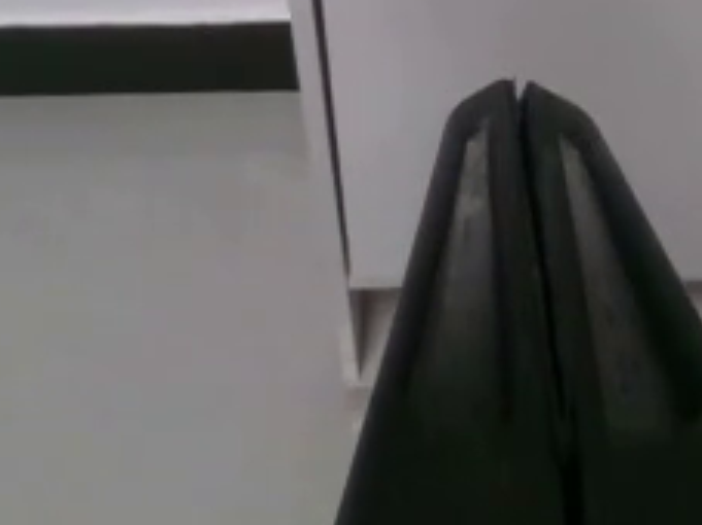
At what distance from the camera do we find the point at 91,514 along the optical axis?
1.919 feet

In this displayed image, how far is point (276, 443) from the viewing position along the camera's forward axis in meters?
0.597

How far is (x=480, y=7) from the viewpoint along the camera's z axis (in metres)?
0.335

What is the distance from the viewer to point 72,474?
1.953 feet

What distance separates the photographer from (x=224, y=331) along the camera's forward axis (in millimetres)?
629

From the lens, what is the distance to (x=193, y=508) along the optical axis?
583mm

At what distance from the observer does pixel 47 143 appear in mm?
696

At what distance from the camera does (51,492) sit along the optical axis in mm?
592
